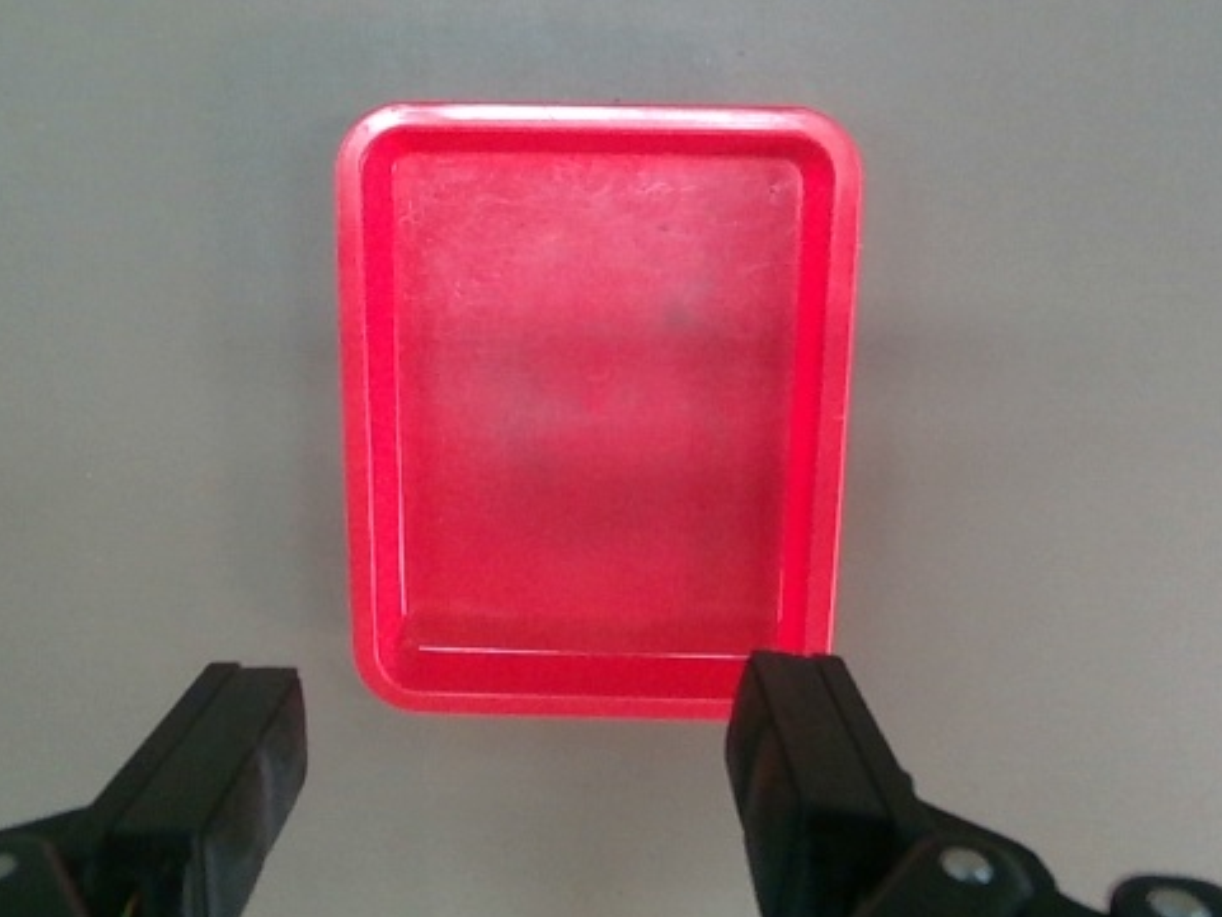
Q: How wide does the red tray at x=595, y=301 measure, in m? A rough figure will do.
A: Approximately 0.26 m.
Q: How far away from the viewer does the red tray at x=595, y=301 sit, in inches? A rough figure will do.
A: The depth is 21 in.
